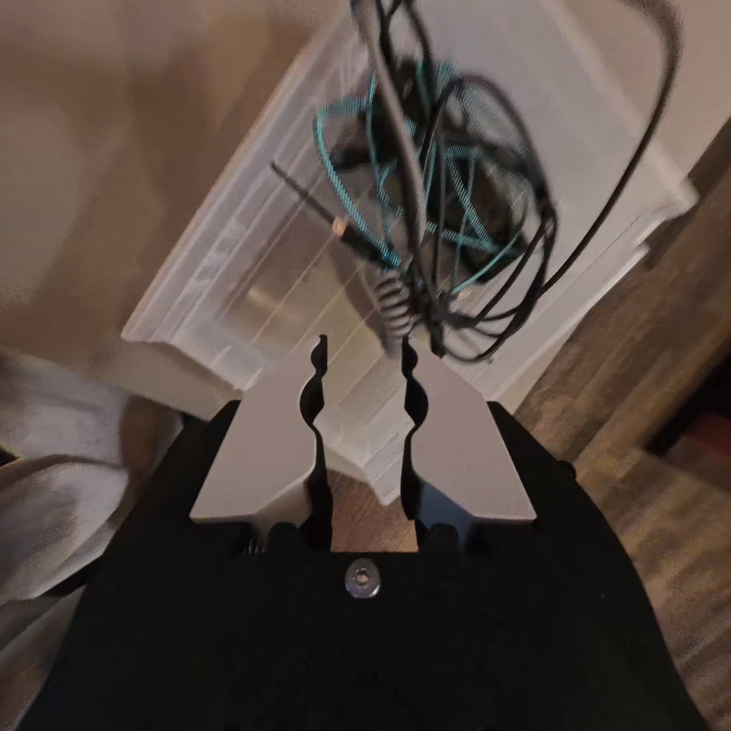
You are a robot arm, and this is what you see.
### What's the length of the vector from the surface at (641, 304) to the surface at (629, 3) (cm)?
Straight line: 111.1 centimeters.

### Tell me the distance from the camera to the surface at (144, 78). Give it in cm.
22.6 centimeters, roughly.

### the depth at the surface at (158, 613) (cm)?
Roughly 4.7 centimeters from the viewpoint.

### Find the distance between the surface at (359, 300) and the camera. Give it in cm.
Maybe 28.6 centimeters.

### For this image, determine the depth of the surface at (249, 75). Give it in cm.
23.0 centimeters from the camera.

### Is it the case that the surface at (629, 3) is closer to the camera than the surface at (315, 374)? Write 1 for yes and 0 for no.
0

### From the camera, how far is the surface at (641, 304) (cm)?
Estimated at 105.1 centimeters.

